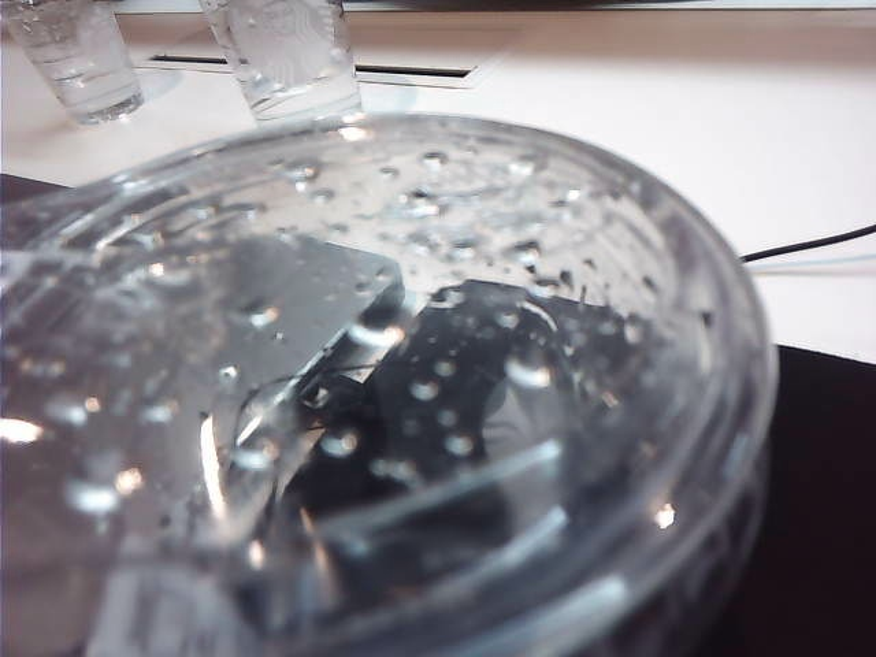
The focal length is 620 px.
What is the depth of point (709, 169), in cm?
30.3
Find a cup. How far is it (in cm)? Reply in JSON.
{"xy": [288, 47], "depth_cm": 34.4}
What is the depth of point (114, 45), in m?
0.49
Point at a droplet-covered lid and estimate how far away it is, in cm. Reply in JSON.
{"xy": [381, 383], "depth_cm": 23.0}
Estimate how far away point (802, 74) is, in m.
0.36
